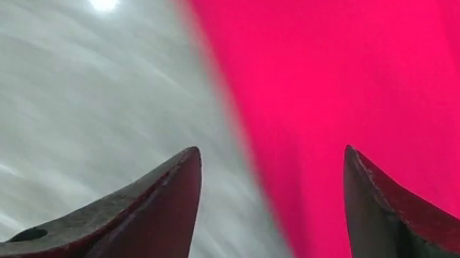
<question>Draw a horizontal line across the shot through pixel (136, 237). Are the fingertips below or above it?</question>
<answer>above</answer>
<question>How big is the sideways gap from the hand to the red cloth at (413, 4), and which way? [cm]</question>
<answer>right 7.2 cm</answer>
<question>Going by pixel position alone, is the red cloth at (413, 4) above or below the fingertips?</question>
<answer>above</answer>
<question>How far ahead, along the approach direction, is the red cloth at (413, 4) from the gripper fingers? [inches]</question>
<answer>around 4.2 in</answer>
